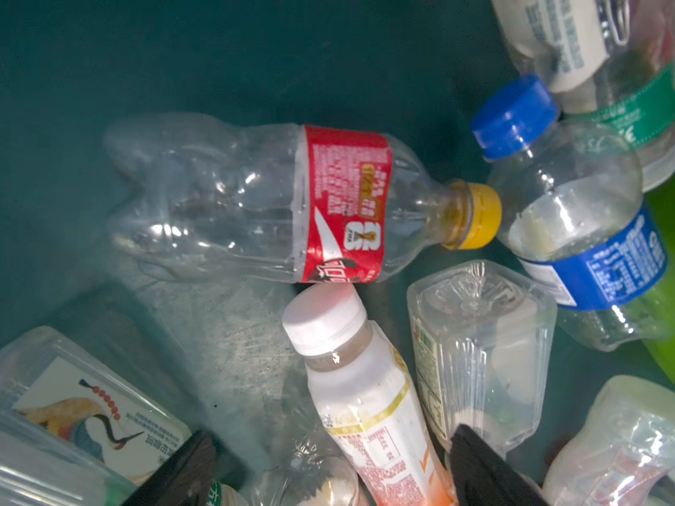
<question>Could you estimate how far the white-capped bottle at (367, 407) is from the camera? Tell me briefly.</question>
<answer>Roughly 12.6 centimetres from the viewpoint.</answer>
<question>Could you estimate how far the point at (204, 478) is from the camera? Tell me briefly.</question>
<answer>Roughly 8.0 centimetres from the viewpoint.</answer>
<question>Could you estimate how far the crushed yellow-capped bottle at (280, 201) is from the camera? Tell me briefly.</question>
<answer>Roughly 9.9 centimetres from the viewpoint.</answer>
